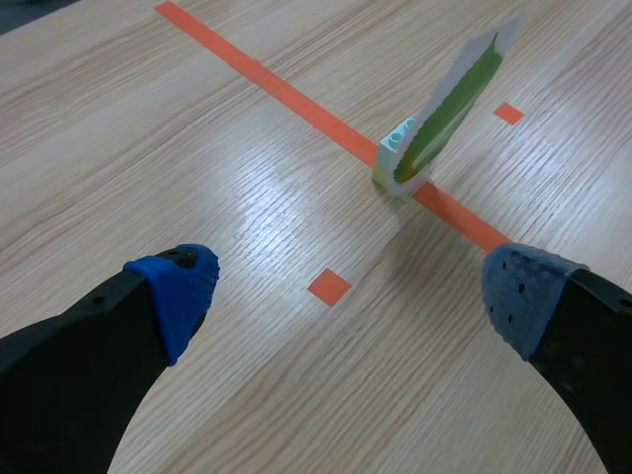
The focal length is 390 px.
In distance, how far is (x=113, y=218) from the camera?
0.268 meters

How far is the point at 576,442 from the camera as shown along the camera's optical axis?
0.207 meters

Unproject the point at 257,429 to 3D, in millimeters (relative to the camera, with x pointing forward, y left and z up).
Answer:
(208, 33, -99)

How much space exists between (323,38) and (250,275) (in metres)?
0.249

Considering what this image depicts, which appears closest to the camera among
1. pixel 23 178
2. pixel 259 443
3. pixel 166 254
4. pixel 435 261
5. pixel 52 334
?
pixel 52 334

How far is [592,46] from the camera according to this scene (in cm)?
36.6

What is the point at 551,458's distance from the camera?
0.203m

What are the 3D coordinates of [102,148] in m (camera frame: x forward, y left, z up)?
(0.297, 0.168, 0.075)

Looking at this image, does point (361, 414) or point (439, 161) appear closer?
point (361, 414)

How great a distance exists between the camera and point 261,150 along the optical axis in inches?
11.74

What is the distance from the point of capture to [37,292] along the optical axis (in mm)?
242

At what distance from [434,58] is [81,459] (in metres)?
0.383

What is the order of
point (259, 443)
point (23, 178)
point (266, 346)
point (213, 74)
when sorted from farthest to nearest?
point (213, 74)
point (23, 178)
point (266, 346)
point (259, 443)

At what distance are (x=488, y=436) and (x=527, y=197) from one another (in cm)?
17.0

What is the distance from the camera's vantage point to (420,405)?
0.215m

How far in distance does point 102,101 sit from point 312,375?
282 millimetres

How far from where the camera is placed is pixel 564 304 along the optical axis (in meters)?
0.086

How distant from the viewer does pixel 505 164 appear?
0.973 ft

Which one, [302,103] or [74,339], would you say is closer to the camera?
[74,339]

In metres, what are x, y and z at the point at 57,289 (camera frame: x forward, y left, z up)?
(0.243, 0.166, -0.028)

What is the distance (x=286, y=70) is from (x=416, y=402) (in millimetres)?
286

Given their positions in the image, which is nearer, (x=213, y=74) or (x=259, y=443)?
(x=259, y=443)

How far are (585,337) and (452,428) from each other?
0.151m
